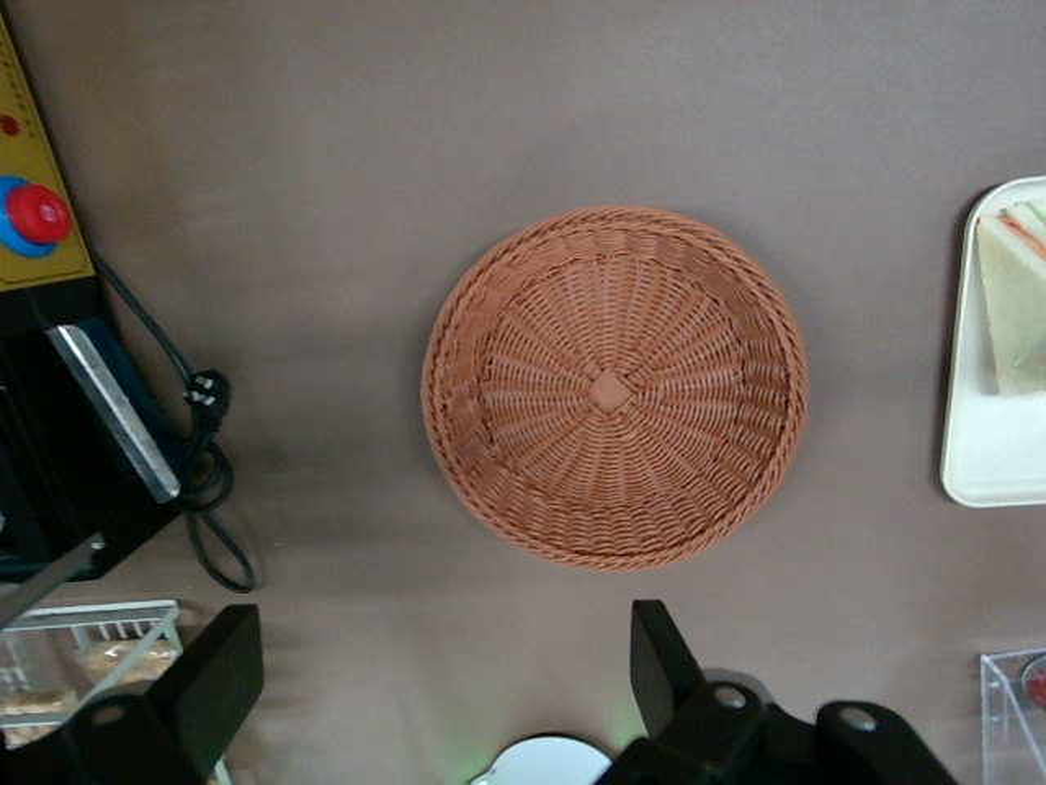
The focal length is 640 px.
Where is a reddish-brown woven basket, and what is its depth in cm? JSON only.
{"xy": [615, 380], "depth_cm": 52.1}
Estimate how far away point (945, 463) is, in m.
0.527
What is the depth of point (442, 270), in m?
0.519
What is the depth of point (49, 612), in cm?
67.4
